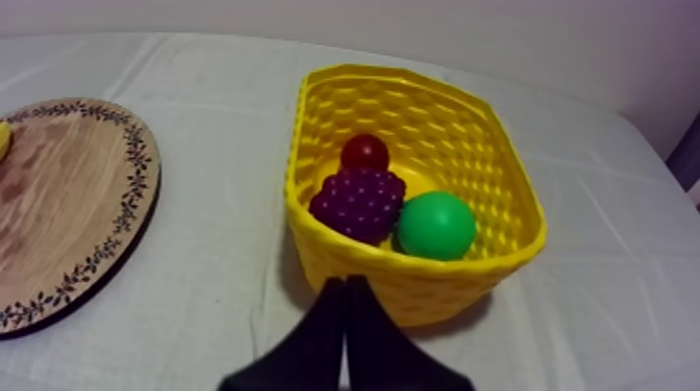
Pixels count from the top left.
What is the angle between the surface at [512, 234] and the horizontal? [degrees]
79

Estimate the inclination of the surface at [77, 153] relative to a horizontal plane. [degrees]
5

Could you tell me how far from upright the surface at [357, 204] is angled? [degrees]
79

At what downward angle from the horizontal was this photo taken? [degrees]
44

